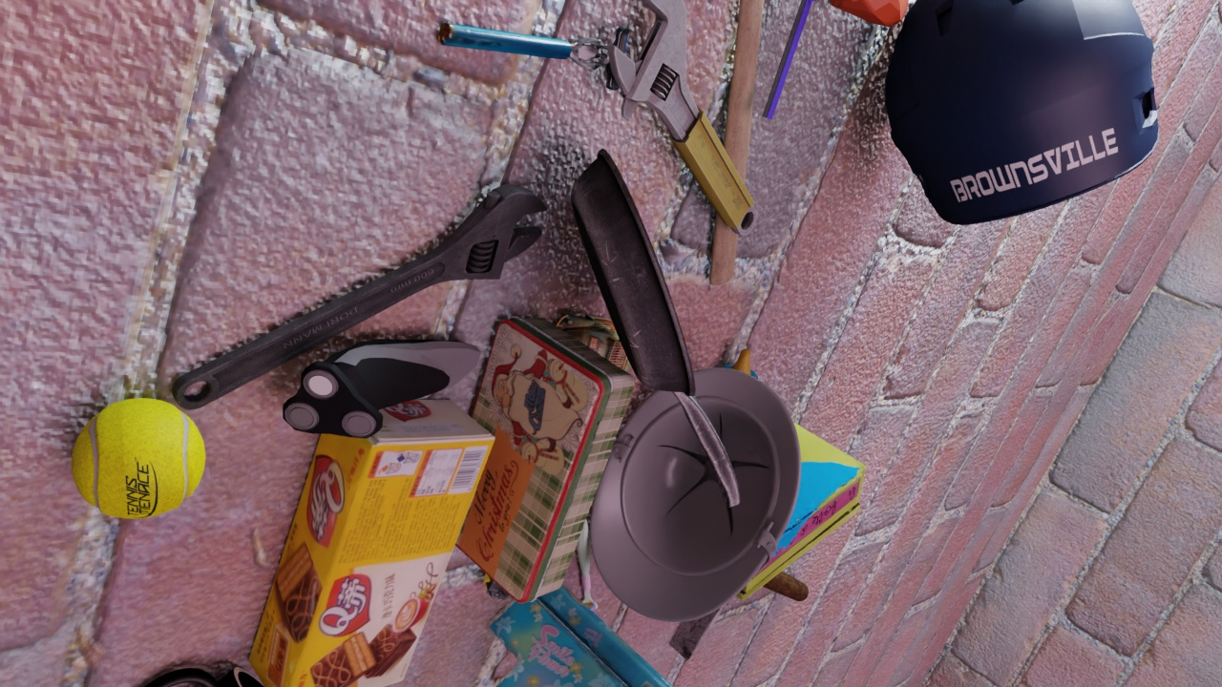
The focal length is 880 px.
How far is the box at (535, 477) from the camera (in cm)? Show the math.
Opposite edges: (575, 338), (488, 581)
Real span ≈ 20.2 cm
Span in the image = √((575 - 488)² + (581 - 338)²) = 258 px
Depth = focal length · real span / span in the image = 880 · 20.2 / 258 = 68.9 cm
